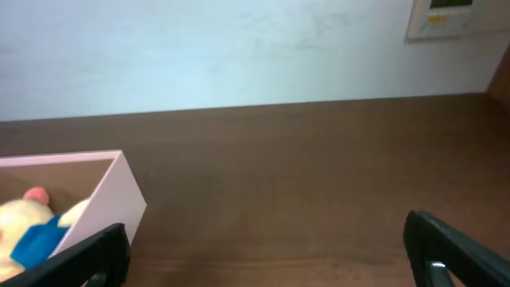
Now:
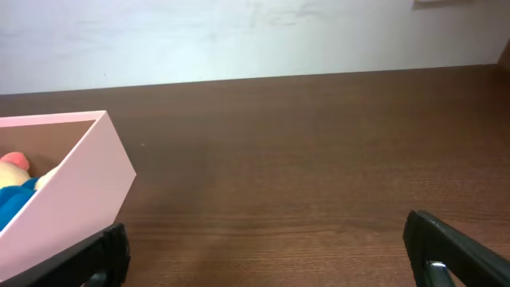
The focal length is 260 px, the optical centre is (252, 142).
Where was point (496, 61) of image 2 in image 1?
[484, 90]
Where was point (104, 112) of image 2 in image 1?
[120, 152]
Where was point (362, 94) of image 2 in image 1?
[359, 123]
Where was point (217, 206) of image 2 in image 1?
[222, 239]
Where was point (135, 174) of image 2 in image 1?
[146, 204]
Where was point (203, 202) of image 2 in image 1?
[209, 234]
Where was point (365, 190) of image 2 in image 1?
[359, 224]
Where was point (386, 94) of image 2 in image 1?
[381, 123]
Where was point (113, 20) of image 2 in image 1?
[124, 53]
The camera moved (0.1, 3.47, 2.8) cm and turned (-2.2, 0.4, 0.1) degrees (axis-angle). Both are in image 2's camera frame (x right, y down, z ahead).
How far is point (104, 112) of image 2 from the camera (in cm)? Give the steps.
In image 1: (120, 152)
Lens distortion: small
Without the rotation = (120, 152) rotated by (2.2, -0.4, -0.1) degrees = (118, 142)
Disparity in y = 142 − 112 = 30 px
Pixels from centre = 142 − 142 = 0 px
Depth = (focal length × move down − pixels from centre × move ahead) / disparity = (260 × 3.47 − 0 × 2.8) / 30 = (902.2 − 0) / 30 = 902.2 / 30 = 30.1 cm
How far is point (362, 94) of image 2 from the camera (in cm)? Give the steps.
In image 1: (359, 123)
Lens distortion: small
Without the rotation = (359, 123) rotated by (2.2, -0.4, -0.1) degrees = (357, 113)
Disparity in y = 113 − 94 = 19 px
Pixels from centre = 113 − 142 = -29 px
Depth = (focal length × move down − pixels from centre × move ahead) / disparity = (260 × 3.47 − (-29) × 2.8) / 19 = (902.2 − (-81.2)) / 19 = 983.4 / 19 = 51.8 cm
